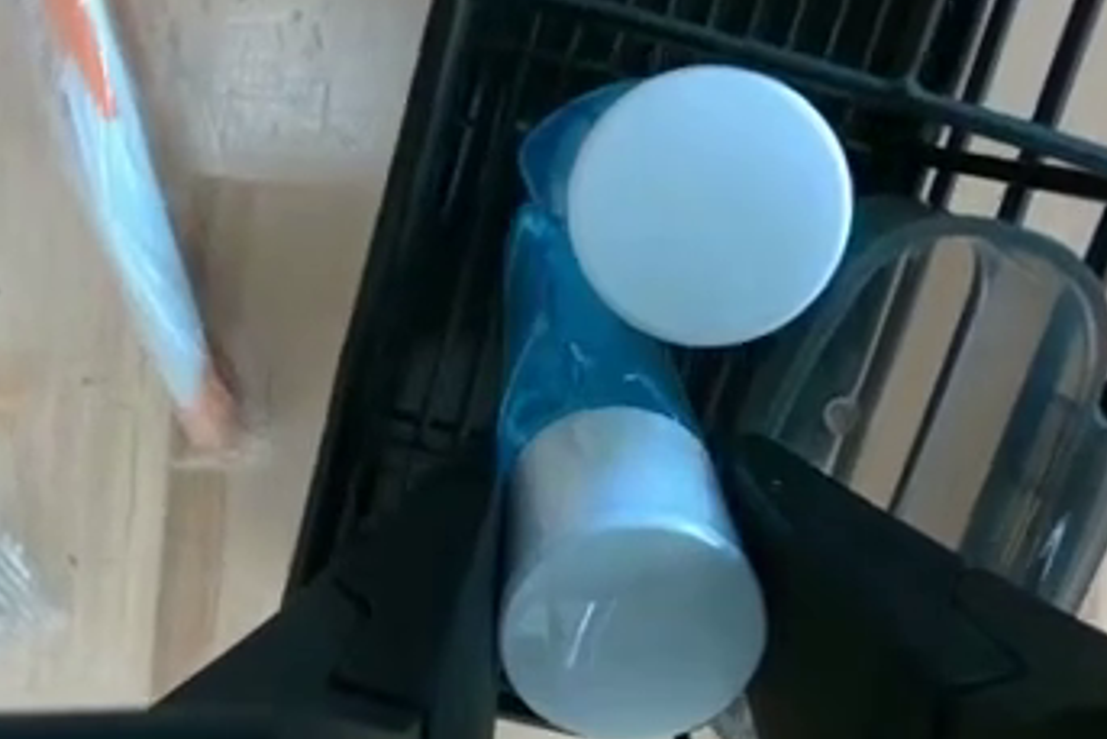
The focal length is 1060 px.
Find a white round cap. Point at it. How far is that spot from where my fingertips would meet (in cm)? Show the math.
Where the fingertips would meet: at (632, 491), depth ~ 10.9 cm
White round cap: at (711, 175), depth ~ 8.1 cm
Ahead = object depth - fingertip depth = 8.1 - 10.9 = -2.8 cm
Right of the fingertips ~ 0.3 cm
Down from the fingertips ~ -2.9 cm
Total distance = sqrt(ahead**2 + right**2 + down**2) = sqrt((-2.8)**2 + 0.3**2 + (-2.9)**2) = 4.0 cm
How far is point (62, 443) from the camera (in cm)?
19.0
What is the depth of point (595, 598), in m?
0.081
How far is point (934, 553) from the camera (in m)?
0.079
